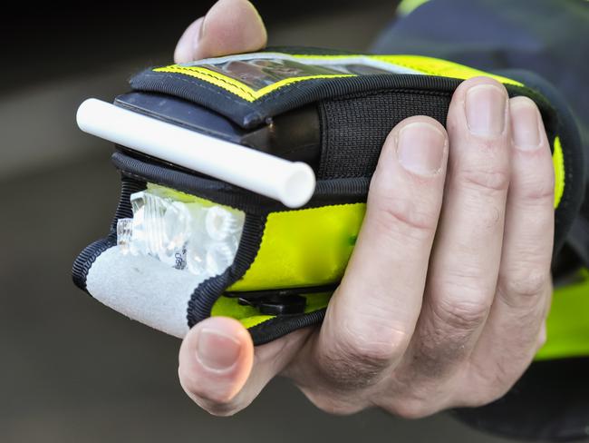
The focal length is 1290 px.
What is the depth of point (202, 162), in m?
0.35
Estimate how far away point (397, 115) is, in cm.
39.1
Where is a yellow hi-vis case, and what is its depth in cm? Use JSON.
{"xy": [342, 168], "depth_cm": 37.8}
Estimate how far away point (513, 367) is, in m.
0.48
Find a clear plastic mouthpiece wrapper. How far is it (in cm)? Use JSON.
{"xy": [181, 231], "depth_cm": 38.1}
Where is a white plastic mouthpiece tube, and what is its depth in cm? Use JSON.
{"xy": [199, 152], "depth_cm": 34.6}
